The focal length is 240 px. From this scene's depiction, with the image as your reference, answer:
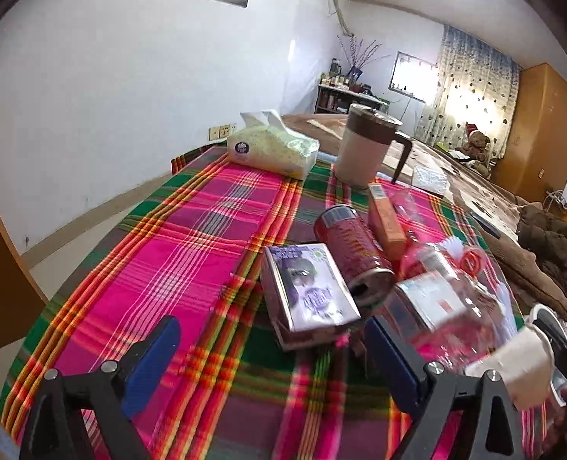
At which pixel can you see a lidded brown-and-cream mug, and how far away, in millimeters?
(367, 147), 344 millimeters

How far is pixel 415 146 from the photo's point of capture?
51.14 inches

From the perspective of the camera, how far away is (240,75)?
129.4cm

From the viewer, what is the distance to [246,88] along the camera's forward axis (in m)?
1.407

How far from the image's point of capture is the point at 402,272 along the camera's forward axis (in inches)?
7.10

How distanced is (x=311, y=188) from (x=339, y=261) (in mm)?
189

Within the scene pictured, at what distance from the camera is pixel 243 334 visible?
0.495 ft

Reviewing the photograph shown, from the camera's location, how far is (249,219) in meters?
0.257

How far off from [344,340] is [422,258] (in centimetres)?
9.5

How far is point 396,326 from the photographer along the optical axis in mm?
111

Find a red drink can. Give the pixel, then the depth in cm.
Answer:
(352,251), 17.8 cm

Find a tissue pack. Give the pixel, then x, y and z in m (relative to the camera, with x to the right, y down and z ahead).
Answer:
(271, 147), at (-0.017, -0.125, 0.343)

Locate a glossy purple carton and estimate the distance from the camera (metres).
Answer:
[306, 290], 0.149 metres

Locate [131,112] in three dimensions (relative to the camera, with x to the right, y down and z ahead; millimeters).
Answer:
(-695, -574, 843)

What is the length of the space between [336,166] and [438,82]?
2535mm

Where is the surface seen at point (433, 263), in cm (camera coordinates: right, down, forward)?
(12.6, 2.5, 16.9)

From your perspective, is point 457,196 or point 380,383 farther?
point 457,196

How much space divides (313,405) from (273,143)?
331mm

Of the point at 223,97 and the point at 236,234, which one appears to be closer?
the point at 236,234

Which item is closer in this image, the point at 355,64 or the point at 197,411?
the point at 197,411

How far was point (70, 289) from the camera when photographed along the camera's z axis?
0.449ft
